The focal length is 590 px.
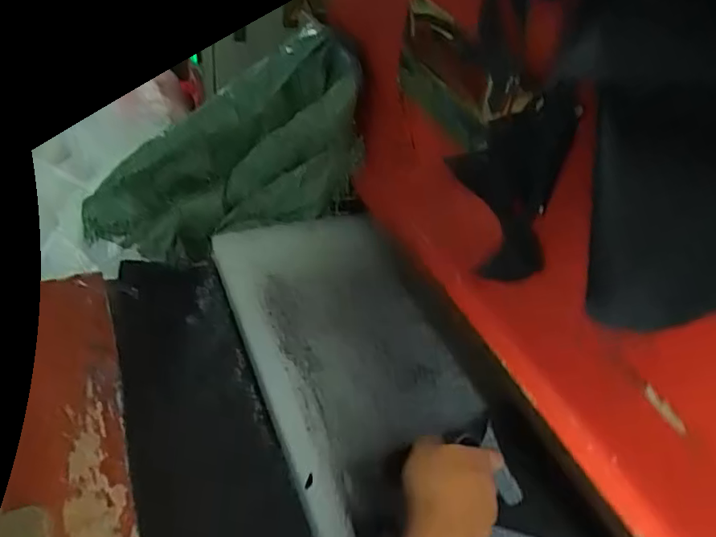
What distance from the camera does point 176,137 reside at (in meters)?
0.74

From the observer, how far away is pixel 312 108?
2.209ft

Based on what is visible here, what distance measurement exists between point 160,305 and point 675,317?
0.52 metres

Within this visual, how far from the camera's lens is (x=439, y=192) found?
745mm

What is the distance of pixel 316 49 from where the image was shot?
0.69m

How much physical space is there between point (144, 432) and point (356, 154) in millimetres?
388

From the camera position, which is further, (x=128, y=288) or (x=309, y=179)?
(x=309, y=179)

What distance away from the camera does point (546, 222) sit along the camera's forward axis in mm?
497

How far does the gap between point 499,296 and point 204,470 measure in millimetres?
326

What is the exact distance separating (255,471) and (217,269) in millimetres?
262

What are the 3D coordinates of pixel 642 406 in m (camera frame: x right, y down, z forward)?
(0.221, 0.107, 0.458)

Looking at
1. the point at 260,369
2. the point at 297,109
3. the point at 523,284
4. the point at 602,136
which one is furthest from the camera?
the point at 297,109

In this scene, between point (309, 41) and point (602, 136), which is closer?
point (602, 136)

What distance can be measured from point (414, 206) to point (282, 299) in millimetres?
249

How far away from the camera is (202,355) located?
0.63 metres

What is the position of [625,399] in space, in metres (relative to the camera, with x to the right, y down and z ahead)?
(0.213, 0.104, 0.469)

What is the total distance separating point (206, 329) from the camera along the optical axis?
661 mm

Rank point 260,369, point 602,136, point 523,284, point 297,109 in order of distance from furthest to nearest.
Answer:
point 297,109, point 260,369, point 523,284, point 602,136

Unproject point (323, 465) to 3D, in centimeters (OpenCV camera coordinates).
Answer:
(-3.1, 17.6, 52.9)

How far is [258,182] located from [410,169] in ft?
0.63

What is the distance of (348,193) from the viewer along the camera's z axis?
74.6 centimetres

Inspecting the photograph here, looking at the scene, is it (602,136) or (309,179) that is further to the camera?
(309,179)

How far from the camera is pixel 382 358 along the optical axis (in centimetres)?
63.0
